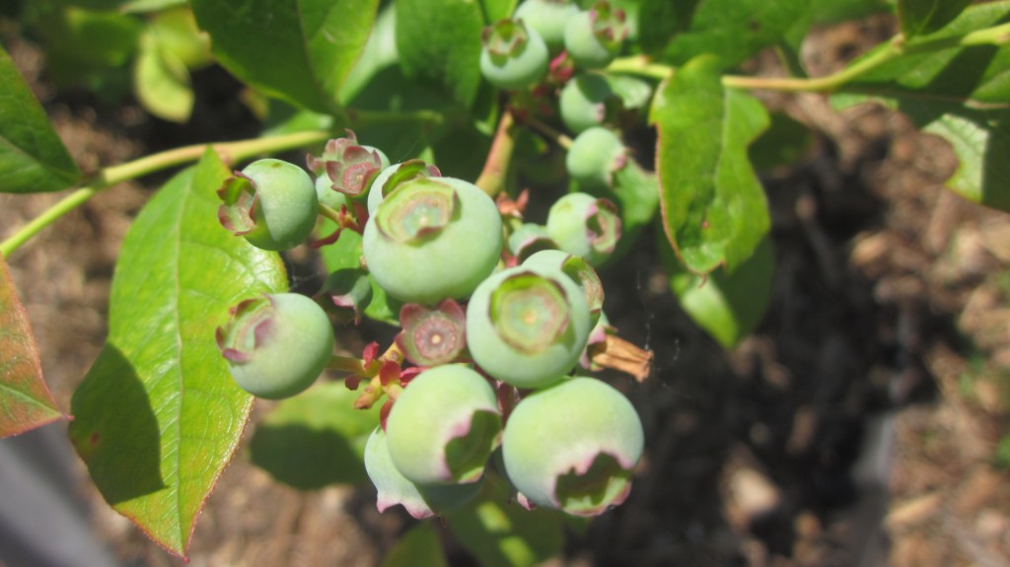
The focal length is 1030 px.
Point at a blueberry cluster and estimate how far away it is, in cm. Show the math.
Pixel: (448, 335)
Edge pixels: (239, 172), (629, 474)
Size in pixels = sqrt((629 - 239)^2 + (474 - 172)^2) = 493 px
Actual size ≈ 3.9 cm
Distance = focal length * actual size / size in pixels = 1030 * 3.9 / 493 = 8.1 cm
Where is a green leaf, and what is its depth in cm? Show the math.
Pixel: (170, 358)
Edge pixels: (142, 528), (209, 149)
Size in pixels = sqrt((209 - 142)^2 + (528 - 149)^2) = 385 px
Actual size ≈ 3.6 cm
Distance = focal length * actual size / size in pixels = 1030 * 3.6 / 385 = 9.6 cm
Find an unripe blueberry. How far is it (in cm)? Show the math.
Pixel: (573, 446)
Edge pixels: (505, 467), (640, 425)
Size in pixels = sqrt((640 - 505)^2 + (467 - 425)^2) = 141 px
Actual size ≈ 1.1 cm
Distance = focal length * actual size / size in pixels = 1030 * 1.1 / 141 = 8.0 cm
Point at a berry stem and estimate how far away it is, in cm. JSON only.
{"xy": [498, 157], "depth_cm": 11.4}
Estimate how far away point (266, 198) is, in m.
0.087
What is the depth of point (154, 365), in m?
0.098
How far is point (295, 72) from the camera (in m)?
0.113
